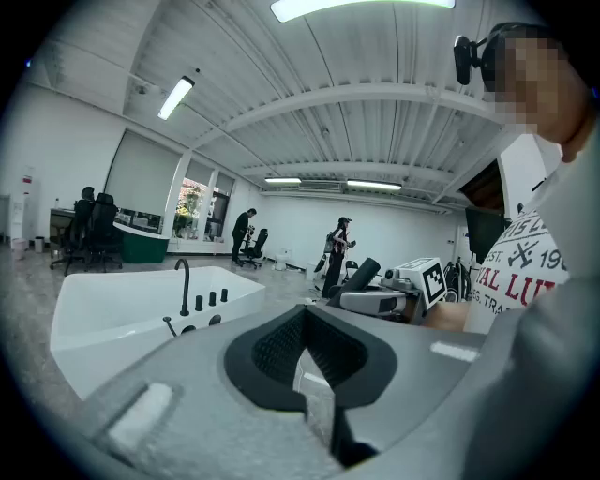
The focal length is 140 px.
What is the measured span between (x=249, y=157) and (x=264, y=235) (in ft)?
6.988

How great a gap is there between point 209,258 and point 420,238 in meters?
5.927

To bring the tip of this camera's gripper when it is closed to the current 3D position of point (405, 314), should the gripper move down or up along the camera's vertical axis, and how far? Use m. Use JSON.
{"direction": "down", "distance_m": 0.071}

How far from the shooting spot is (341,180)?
137.27 inches

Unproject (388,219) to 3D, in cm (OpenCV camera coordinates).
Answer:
(244.2, -44.6, 357.2)

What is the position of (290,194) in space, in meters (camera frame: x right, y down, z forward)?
(-0.366, -1.362, 4.534)

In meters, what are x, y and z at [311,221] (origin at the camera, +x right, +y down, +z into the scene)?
(0.331, -0.446, 4.434)

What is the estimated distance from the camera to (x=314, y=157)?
2.857 m

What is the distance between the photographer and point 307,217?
4.493m

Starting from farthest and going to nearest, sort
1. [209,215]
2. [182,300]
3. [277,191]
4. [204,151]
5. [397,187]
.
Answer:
[277,191]
[209,215]
[204,151]
[397,187]
[182,300]

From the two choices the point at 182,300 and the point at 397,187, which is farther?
the point at 397,187

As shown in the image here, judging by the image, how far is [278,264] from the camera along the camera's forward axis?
4256 mm

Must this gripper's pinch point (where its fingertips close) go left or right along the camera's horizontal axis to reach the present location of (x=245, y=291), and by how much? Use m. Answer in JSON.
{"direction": "left", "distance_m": 0.559}

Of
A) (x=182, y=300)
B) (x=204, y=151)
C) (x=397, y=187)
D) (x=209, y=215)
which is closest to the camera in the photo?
(x=182, y=300)

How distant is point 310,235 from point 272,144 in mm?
2756

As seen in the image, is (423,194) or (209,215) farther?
(209,215)

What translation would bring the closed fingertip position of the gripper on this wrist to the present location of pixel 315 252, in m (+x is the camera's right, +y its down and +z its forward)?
(0.428, 0.467, 4.181)

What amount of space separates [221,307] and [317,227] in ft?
12.382

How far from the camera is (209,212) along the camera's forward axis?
3.774 meters

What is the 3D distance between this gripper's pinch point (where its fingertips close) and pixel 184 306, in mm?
841

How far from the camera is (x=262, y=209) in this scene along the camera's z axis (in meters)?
5.221

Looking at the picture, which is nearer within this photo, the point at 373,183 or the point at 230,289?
the point at 230,289

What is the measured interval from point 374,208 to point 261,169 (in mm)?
3407

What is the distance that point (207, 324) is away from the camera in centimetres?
67.9

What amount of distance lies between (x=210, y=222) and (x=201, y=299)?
396.7cm

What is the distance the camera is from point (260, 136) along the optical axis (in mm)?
2391

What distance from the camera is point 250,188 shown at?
4.794 m
